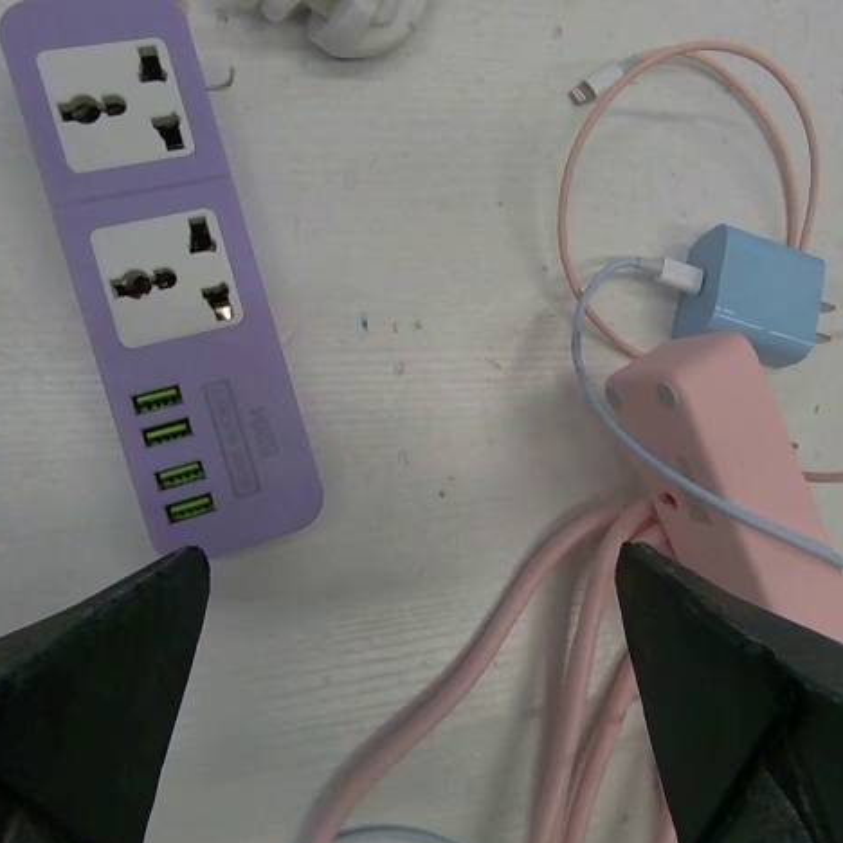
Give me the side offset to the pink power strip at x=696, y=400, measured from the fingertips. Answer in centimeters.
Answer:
7.5 cm to the right or so.
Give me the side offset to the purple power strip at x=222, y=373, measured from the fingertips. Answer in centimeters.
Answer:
5.6 cm to the left or so.
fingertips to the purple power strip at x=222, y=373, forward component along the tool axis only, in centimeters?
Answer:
Around 6.3 cm to go.
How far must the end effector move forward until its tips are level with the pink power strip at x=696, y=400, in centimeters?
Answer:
Approx. 5.4 cm.
